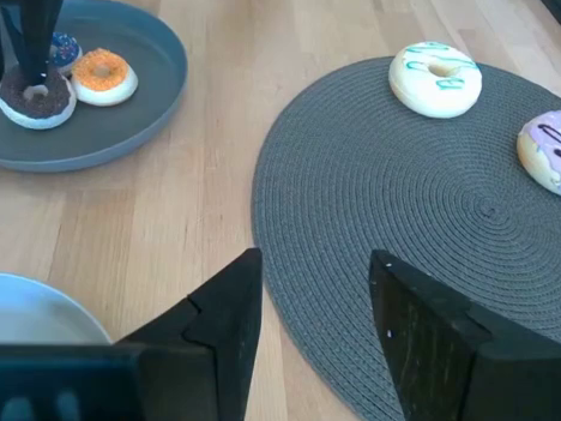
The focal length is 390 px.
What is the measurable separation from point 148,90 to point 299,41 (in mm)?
166

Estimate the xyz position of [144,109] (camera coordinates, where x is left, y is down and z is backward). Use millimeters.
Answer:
(113, -83, -321)

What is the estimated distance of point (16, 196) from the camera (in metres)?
0.269

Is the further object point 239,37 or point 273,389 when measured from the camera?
point 239,37

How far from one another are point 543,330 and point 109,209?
0.304 metres

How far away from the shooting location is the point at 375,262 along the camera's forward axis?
101mm

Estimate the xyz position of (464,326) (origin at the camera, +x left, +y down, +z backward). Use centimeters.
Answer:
(-3.1, 2.0, -6.5)

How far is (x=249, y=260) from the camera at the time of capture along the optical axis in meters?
0.096

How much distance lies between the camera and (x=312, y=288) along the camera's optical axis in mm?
253

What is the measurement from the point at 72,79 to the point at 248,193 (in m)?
0.173

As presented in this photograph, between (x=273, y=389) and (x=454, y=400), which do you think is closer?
(x=454, y=400)

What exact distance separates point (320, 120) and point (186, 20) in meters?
0.188

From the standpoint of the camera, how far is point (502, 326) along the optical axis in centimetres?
6.5

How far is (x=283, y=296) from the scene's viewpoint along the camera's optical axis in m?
0.248

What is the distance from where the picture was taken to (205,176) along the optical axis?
0.294m

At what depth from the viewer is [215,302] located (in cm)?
7.3

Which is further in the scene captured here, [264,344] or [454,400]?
[264,344]

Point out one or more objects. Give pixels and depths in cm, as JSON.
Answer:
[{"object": "white donut", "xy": [435, 78], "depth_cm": 33.9}, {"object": "mat", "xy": [475, 222], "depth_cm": 29.4}]
